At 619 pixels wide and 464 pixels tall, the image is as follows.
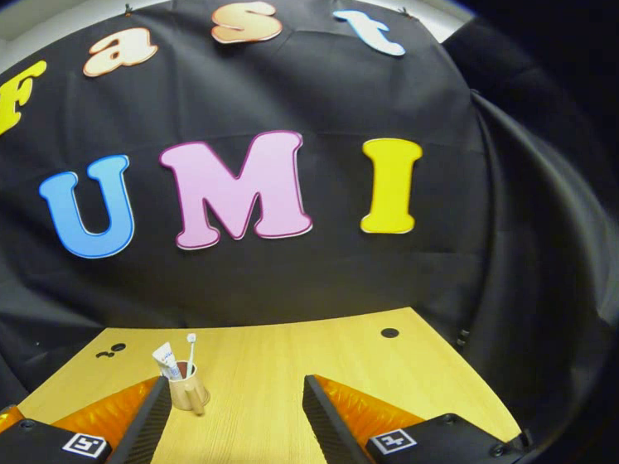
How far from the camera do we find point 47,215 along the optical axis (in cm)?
49.7

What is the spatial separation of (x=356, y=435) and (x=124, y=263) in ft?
2.520

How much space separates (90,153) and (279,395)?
847 millimetres

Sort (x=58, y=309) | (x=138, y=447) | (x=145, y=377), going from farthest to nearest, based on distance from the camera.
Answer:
(x=58, y=309) → (x=145, y=377) → (x=138, y=447)

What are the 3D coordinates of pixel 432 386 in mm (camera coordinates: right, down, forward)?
(310, 361, 463)

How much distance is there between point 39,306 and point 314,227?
98.7 cm

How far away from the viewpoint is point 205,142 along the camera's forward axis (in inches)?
23.58

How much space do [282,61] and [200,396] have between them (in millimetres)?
936

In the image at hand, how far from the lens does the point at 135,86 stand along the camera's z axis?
517 millimetres

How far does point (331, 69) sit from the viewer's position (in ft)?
2.028

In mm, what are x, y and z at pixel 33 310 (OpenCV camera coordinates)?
(-922, 285, 507)

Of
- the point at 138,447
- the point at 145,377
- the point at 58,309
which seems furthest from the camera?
the point at 58,309

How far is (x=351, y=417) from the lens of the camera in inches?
3.76

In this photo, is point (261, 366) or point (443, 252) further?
point (443, 252)

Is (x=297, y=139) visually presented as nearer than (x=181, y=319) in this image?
Yes

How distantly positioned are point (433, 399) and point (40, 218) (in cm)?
115.6

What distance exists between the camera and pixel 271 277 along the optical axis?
72.7 cm

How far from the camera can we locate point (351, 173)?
2.280 ft

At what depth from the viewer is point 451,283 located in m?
0.837

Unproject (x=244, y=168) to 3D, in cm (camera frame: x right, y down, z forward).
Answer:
(-15.1, -18.0, 63.4)

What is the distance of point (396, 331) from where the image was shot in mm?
730

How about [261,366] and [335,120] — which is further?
[335,120]

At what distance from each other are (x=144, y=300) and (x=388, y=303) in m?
0.793
